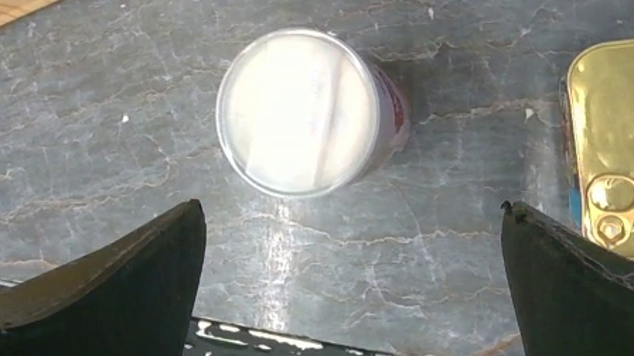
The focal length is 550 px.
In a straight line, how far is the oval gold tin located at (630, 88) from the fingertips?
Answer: About 169 millimeters from the oval gold tin located at (630, 88).
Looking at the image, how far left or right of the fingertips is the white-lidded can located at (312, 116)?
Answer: Roughly 15 millimeters left.
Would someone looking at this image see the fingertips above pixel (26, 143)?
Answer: No.
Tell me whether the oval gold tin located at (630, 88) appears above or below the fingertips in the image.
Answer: The oval gold tin located at (630, 88) appears above the fingertips in the image.
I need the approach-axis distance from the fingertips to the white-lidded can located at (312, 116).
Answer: Around 63 millimeters forward.
